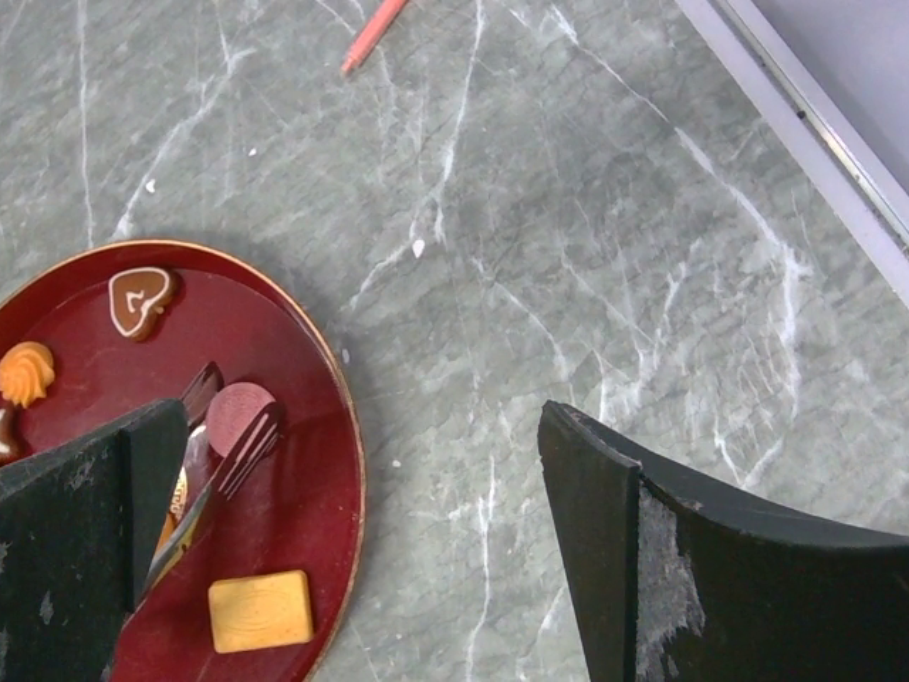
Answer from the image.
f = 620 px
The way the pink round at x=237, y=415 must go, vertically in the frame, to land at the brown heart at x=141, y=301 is up.
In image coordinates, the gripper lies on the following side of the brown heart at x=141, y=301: right.
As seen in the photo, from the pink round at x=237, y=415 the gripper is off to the right.
